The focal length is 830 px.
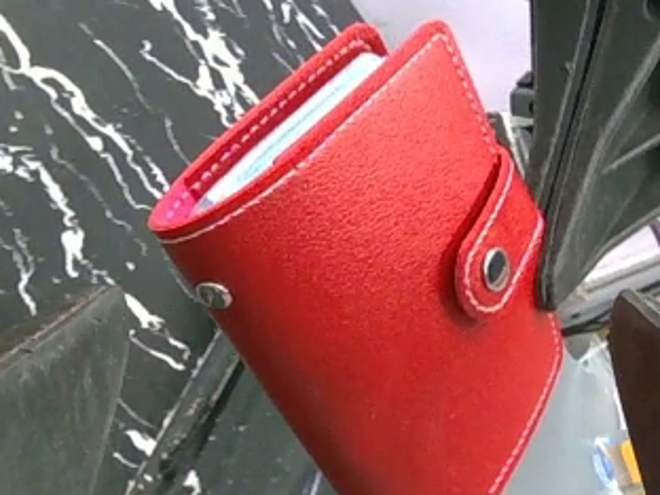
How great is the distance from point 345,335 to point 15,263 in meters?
0.195

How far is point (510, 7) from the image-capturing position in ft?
2.318

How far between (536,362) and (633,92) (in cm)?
7.2

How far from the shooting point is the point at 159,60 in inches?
17.50

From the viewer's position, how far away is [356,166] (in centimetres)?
15.8

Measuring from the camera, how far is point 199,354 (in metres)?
0.378

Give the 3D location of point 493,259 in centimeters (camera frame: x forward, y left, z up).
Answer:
(18.2, -3.6, -0.2)

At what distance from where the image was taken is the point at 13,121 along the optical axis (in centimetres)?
34.3

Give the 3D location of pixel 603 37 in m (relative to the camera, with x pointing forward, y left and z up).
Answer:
(0.207, -0.070, 0.054)

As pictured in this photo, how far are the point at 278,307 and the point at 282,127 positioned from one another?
36 millimetres

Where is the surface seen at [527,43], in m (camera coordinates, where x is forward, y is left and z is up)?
(0.722, -0.177, 0.182)

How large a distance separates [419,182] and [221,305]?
0.155 feet

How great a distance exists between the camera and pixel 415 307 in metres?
0.173

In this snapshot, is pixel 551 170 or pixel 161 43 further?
pixel 161 43

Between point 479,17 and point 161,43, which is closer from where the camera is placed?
point 161,43

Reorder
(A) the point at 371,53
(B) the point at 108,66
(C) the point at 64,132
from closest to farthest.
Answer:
(A) the point at 371,53, (C) the point at 64,132, (B) the point at 108,66

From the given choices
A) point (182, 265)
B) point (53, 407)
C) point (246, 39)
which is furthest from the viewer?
point (246, 39)

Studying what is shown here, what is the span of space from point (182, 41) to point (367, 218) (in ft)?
1.121

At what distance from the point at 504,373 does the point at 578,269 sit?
3.5 cm

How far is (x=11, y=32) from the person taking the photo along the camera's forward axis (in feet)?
1.190

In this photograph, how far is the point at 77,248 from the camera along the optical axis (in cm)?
34.4

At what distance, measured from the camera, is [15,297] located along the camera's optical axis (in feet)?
1.020
